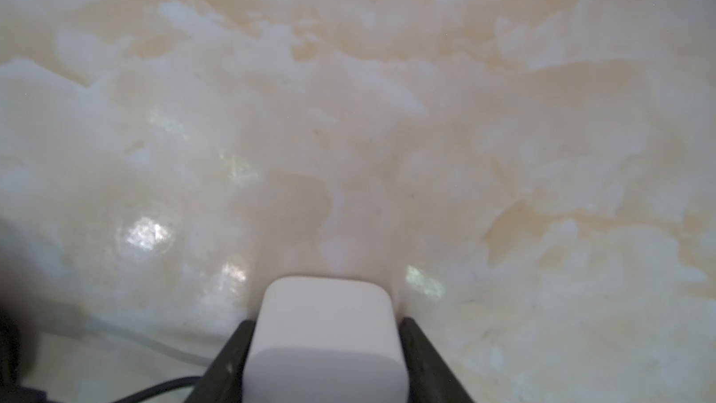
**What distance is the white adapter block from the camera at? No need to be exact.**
Approximately 7 cm

